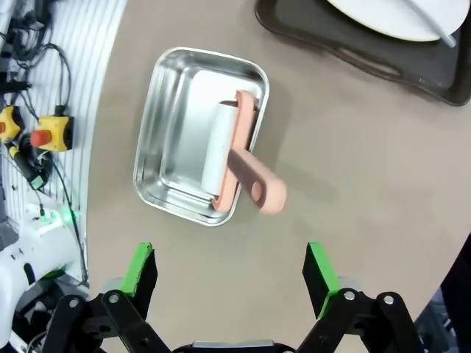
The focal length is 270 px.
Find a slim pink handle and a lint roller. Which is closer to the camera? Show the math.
Slim pink handle: pixel (267, 189), depth ≈ 16.8 cm
Lint roller: pixel (229, 165), depth ≈ 25.5 cm
Comparison: 16.8 < 25.5
Closer: slim pink handle
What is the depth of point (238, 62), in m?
0.254
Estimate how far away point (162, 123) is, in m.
0.323
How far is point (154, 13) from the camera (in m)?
0.302
